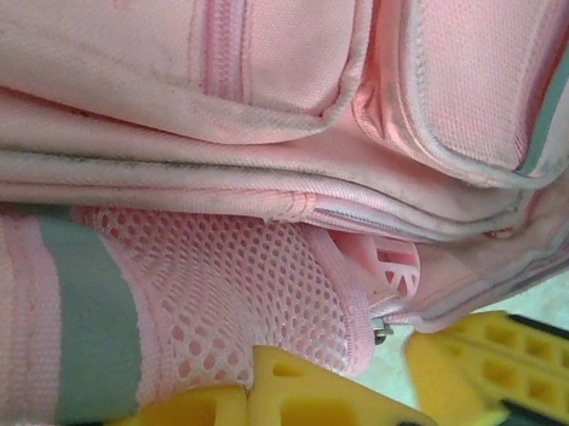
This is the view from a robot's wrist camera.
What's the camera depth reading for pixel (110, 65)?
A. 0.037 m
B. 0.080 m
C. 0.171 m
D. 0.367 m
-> B. 0.080 m
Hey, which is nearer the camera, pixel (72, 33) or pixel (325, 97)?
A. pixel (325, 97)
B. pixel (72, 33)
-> B. pixel (72, 33)
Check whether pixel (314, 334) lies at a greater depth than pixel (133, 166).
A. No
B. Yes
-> B. Yes
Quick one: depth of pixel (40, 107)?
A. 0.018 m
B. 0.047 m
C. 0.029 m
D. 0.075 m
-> D. 0.075 m
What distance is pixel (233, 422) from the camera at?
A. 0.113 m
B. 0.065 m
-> B. 0.065 m
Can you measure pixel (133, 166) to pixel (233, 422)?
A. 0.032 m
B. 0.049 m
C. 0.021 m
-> B. 0.049 m
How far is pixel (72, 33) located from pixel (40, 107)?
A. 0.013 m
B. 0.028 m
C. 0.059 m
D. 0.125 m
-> A. 0.013 m
